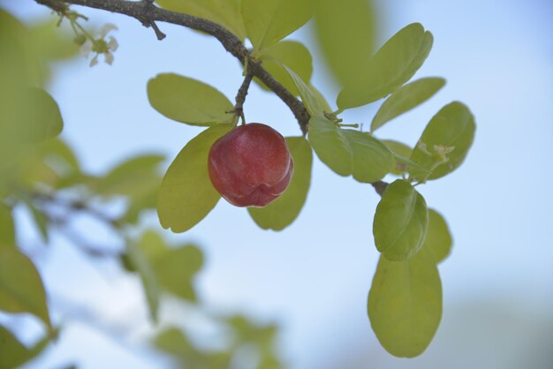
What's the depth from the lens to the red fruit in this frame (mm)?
The depth is 235 mm.

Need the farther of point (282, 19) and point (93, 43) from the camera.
I think point (93, 43).

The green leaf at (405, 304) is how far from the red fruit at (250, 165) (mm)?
Somewhere around 54 mm.

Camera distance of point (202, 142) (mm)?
About 242 mm.

